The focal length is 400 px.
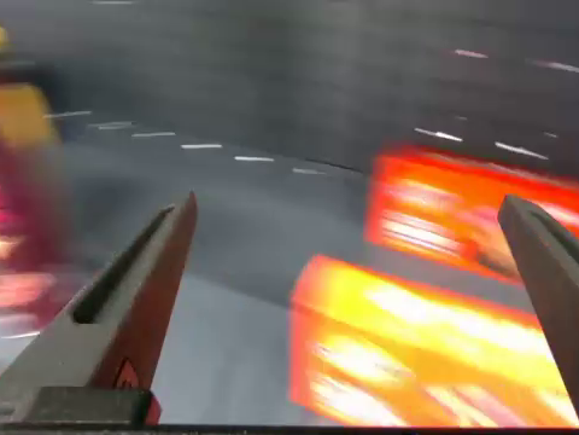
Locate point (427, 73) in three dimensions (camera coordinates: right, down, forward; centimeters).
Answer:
(13.4, -13.9, 36.9)

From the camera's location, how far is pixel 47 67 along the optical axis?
54.0 cm

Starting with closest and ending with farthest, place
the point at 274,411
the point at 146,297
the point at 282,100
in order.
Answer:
the point at 146,297 → the point at 274,411 → the point at 282,100

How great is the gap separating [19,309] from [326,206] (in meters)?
0.302

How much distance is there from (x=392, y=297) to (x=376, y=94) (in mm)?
254

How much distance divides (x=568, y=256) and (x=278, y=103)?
1.300 feet

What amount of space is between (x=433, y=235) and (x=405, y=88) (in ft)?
0.506

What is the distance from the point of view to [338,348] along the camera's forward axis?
220 mm

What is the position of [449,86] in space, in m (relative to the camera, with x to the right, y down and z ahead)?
(0.155, -0.127, 0.368)

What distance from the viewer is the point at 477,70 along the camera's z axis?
0.352 metres

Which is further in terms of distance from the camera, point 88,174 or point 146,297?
point 88,174

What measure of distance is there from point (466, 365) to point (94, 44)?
0.524m

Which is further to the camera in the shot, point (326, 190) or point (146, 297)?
point (326, 190)

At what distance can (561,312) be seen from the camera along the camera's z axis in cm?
8.4

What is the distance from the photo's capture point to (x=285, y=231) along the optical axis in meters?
0.434

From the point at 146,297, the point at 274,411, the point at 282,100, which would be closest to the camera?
the point at 146,297

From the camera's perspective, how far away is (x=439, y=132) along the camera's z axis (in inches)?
15.60

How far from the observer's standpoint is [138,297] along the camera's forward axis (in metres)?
0.084

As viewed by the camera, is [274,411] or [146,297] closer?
[146,297]

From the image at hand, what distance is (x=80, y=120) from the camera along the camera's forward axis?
57.7 cm

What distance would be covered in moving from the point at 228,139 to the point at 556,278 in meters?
0.457

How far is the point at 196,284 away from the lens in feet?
1.212

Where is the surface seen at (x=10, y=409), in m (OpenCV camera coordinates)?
(-0.041, 0.028, 0.062)
